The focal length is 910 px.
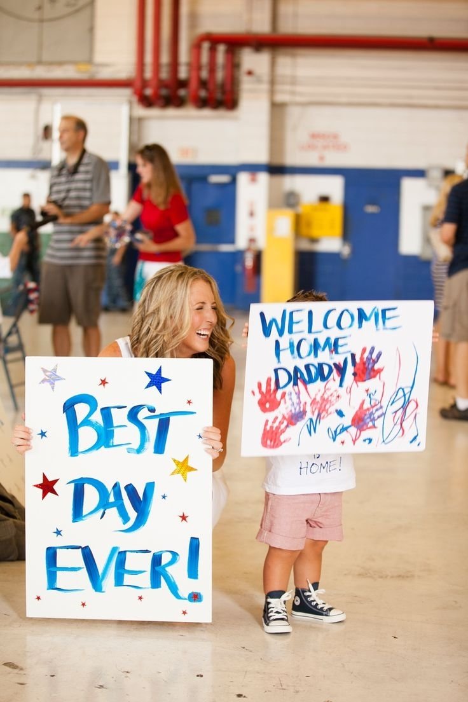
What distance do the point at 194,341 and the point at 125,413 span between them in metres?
0.30

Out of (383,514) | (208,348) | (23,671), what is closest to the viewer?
(23,671)

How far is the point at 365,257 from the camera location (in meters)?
12.1

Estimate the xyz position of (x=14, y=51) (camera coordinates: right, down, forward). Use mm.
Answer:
(-2891, -3937, 11992)

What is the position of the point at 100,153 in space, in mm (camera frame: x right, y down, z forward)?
(-1759, -2595, 11977)

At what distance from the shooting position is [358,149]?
11938 mm

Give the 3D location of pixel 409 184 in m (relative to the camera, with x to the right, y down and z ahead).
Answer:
(2.29, -2.18, 11.89)

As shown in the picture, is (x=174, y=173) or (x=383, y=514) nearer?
(x=383, y=514)

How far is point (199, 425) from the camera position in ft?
7.21

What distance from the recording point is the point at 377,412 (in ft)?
7.47

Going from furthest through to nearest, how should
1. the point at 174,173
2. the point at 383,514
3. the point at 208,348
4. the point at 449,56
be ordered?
the point at 449,56 → the point at 174,173 → the point at 383,514 → the point at 208,348

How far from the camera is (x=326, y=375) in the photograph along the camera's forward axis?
7.39 feet

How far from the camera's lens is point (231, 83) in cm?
1146

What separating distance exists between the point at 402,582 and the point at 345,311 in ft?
2.83

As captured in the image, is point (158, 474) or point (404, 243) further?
point (404, 243)

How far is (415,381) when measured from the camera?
7.56 ft

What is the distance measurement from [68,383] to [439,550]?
1373 mm

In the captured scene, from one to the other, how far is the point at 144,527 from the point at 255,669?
0.42m

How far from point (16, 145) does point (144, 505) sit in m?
10.8

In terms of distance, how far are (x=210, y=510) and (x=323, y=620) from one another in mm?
419

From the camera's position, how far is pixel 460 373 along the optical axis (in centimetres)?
502

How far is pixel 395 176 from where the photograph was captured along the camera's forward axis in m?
11.9
